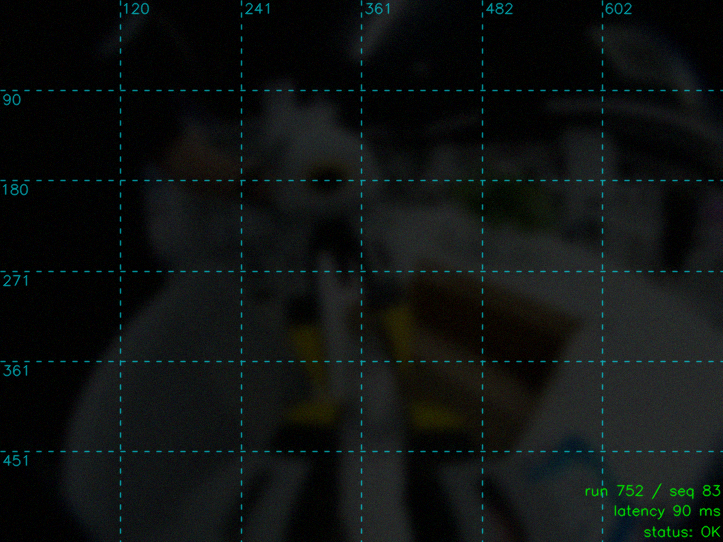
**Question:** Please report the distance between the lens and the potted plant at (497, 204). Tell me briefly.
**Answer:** It's about 60.1 centimeters away.

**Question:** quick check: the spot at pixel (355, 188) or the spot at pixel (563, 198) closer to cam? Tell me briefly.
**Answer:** The spot at pixel (355, 188), by the look of it.

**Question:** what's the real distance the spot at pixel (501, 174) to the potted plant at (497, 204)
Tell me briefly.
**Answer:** ~9.1 centimeters

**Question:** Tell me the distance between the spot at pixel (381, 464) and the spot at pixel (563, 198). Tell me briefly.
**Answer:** About 573.5 centimeters, straight-line.

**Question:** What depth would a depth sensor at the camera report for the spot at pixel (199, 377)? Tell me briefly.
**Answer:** Roughly 18.0 centimeters.

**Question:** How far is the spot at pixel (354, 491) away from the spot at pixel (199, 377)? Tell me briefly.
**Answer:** I'd say 19.5 centimeters.

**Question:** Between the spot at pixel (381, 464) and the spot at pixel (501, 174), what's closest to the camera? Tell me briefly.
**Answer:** Going with the spot at pixel (381, 464).

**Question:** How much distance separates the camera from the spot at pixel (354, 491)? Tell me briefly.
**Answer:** About 18.1 centimeters.

